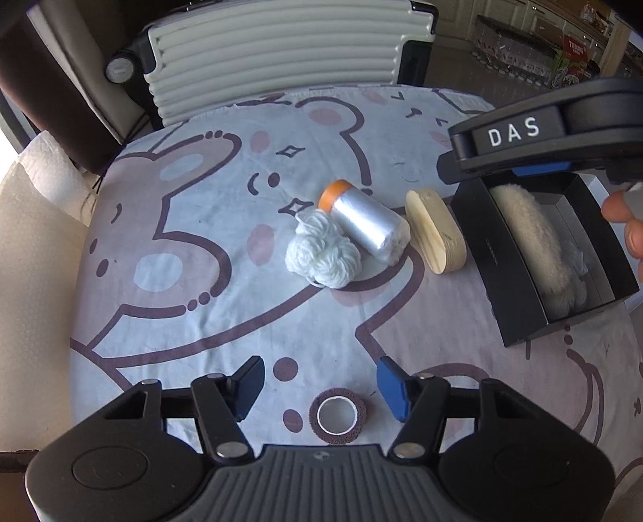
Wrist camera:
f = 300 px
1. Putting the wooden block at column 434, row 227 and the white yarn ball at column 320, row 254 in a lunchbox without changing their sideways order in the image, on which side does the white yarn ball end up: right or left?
Left
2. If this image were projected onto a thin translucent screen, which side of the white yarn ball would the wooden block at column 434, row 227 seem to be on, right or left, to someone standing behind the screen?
Left
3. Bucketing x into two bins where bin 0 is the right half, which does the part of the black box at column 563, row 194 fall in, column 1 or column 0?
Column 0
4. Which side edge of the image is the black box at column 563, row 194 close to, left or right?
Right
